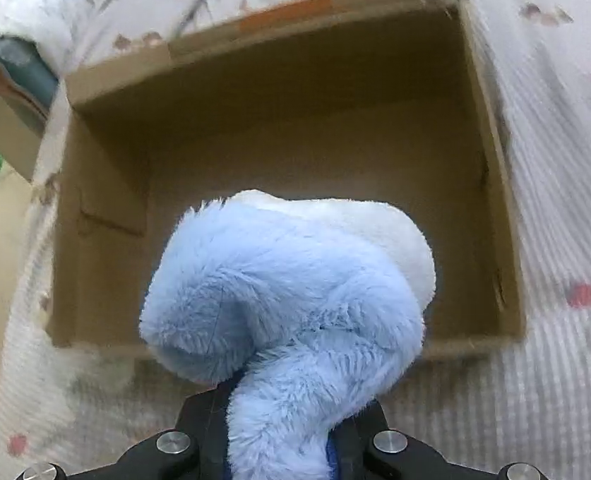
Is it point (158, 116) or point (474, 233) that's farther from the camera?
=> In this photo, of point (158, 116) and point (474, 233), the more distant one is point (158, 116).
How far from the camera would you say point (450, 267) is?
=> The camera sees point (450, 267) at a depth of 27.3 centimetres.
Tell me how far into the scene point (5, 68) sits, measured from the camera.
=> The picture puts point (5, 68) at a depth of 50.2 centimetres.
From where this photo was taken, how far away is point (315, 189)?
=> The distance from the camera to point (315, 189) comes out to 32.2 centimetres.
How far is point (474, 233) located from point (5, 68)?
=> A string stretched from point (474, 233) to point (5, 68) would measure 64.5 centimetres.
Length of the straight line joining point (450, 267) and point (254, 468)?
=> Point (450, 267) and point (254, 468) are 23.1 centimetres apart.
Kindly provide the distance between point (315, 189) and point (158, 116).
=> The straight-line distance between point (315, 189) and point (158, 116) is 13.6 centimetres.
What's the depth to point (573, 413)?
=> From where the picture was taken, point (573, 413) is about 18.8 centimetres away.
